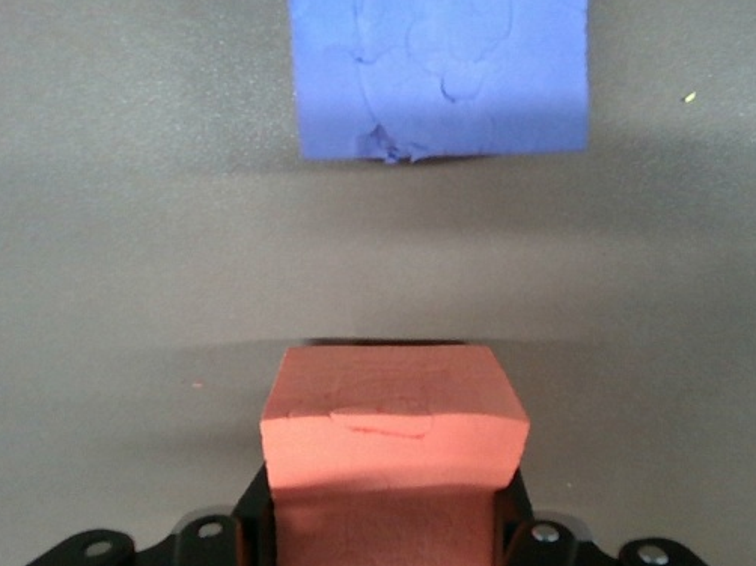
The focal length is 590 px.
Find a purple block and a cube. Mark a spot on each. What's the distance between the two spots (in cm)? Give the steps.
Purple block: at (438, 33), depth ≈ 12.1 cm
Cube: at (392, 479), depth ≈ 13.5 cm
Offset across the image ≈ 9.8 cm
Depth offset = 13.5 - 12.1 = 1.4 cm
Total distance = √(offset across the image² + depth offset²) = √(9.8² + 1.4²) = 9.9 cm
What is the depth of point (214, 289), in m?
0.187
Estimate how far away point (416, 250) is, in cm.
18.7
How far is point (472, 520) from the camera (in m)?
0.140
